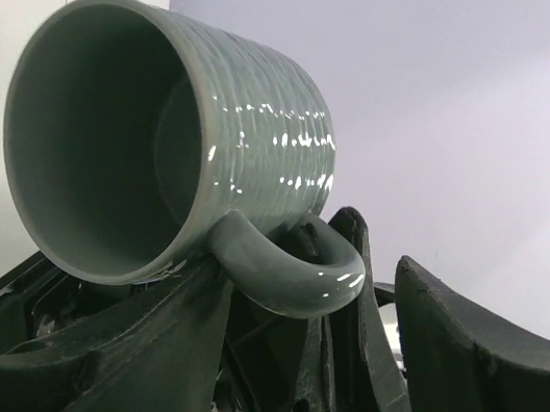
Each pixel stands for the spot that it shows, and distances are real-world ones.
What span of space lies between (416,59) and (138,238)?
0.682 meters

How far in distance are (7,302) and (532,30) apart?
816 mm

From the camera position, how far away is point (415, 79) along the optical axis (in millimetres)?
749

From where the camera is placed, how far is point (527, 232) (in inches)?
33.79

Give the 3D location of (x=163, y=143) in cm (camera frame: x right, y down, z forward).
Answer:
(-4.6, -2.6, 19.5)

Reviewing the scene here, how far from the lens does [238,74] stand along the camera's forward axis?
13.0 cm

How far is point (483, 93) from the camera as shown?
755mm

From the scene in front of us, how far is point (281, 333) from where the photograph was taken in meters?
0.196

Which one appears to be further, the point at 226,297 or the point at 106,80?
the point at 106,80

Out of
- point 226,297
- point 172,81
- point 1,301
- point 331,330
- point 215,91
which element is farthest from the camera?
point 1,301

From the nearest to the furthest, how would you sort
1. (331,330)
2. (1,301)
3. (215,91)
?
(215,91) < (331,330) < (1,301)

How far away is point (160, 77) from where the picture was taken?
183mm

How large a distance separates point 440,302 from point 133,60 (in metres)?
0.135

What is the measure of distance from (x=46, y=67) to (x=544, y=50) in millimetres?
815

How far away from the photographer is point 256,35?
727 millimetres

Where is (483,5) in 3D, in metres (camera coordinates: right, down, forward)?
(0.340, -0.327, 0.701)

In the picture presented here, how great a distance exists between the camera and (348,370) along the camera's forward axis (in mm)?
211

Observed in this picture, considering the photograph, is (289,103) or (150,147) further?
(150,147)

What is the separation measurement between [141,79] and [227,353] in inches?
5.01

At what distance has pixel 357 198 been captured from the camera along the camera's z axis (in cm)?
83.4

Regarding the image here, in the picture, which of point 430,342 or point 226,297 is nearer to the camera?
point 430,342

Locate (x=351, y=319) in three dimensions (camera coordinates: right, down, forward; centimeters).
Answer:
(3.5, 5.1, 20.0)

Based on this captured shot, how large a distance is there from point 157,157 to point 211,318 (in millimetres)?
93
